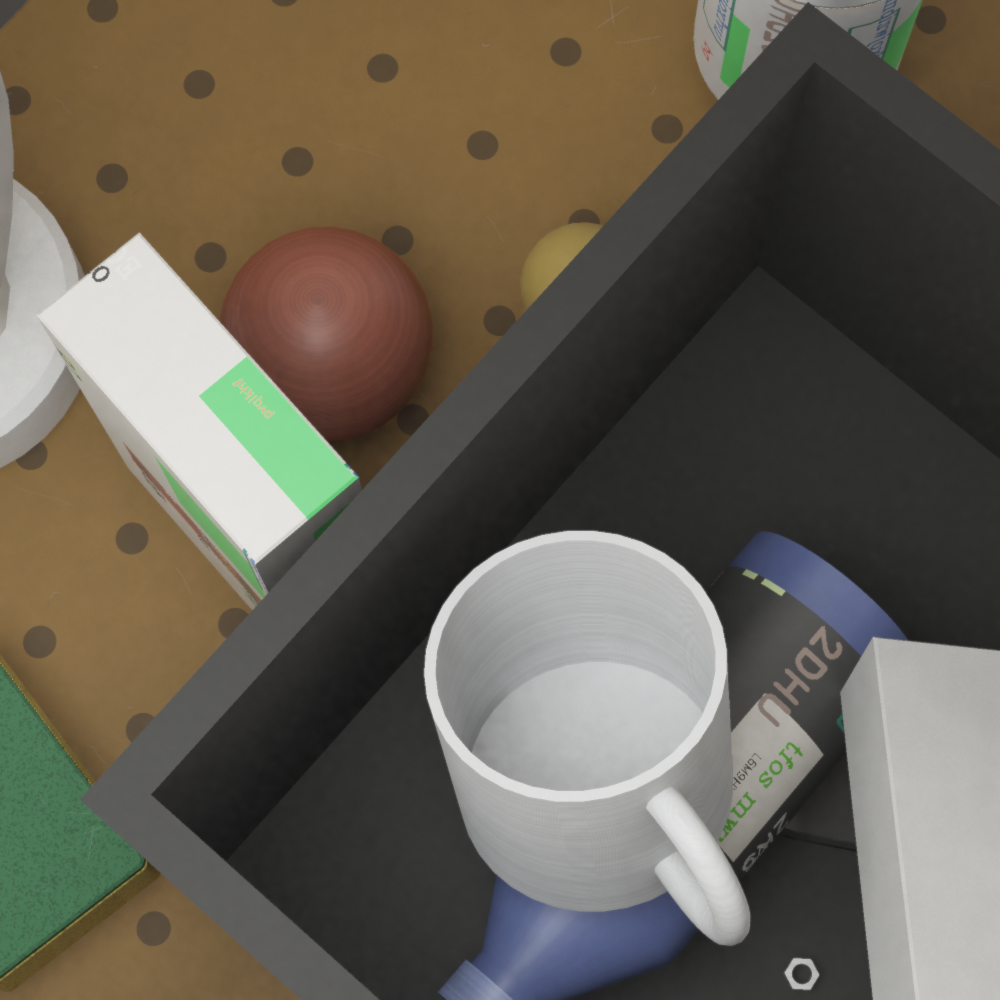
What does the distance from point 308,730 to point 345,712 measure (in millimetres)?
33

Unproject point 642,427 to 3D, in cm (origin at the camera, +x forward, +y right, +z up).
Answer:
(82.6, 4.9, 2.5)

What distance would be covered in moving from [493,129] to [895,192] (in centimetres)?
19.4

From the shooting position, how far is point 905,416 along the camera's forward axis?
0.83 m

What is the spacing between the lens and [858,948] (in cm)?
78.1

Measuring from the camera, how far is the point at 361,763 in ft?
2.62

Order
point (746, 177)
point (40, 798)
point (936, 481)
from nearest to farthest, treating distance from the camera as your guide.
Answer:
point (746, 177) < point (40, 798) < point (936, 481)

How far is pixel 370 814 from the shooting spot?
0.79 meters

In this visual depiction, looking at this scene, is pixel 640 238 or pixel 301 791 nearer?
pixel 640 238

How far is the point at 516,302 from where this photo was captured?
84.0 centimetres

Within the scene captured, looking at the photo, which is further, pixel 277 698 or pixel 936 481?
pixel 936 481

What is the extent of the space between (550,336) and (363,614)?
101 millimetres

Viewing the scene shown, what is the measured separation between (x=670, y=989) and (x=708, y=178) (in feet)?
0.89

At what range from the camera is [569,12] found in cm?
86.8

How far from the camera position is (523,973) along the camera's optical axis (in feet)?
2.38

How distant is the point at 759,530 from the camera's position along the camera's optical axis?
2.678 ft

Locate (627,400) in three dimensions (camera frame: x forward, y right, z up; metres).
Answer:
(0.812, 0.043, 0.034)
